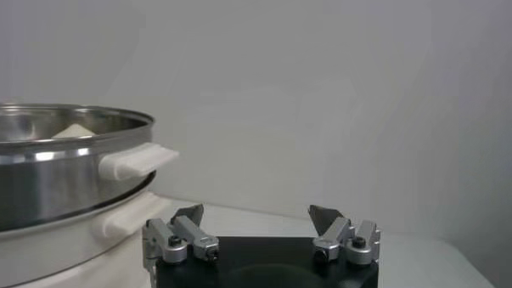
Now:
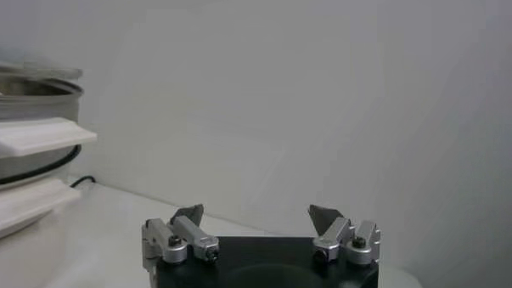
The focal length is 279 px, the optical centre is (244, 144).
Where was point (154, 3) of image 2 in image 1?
[186, 30]
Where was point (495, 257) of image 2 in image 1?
out of view
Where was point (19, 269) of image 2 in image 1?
[131, 266]
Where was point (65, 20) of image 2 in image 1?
[109, 55]
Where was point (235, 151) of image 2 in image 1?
[273, 151]
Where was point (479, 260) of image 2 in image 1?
out of view
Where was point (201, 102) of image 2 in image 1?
[238, 111]
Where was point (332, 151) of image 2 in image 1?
[362, 141]
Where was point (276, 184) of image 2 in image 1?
[314, 176]
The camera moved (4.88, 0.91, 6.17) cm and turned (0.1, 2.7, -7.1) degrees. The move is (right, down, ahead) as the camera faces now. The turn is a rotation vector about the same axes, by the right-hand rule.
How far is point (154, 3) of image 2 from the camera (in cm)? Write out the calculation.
Match in image 1: (186, 30)
Lens distortion: small
Without the rotation = (186, 30) rotated by (-0.1, -2.7, 7.1) degrees = (187, 22)
Parallax in x = 187 - 154 = 33 px
Pixels from centre = 187 - 244 = -57 px
Depth = (focal length · move right - pixels from centre · move ahead) / parallax = (279 · 4.88 - (-57) · 6.17) / 33 = (1361.52 - (-351.69)) / 33 = 1713.21 / 33 = 51.9 cm
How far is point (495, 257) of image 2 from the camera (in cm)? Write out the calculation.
Match in image 1: out of view, so can't triangulate
Depth ≈ 47.7 cm
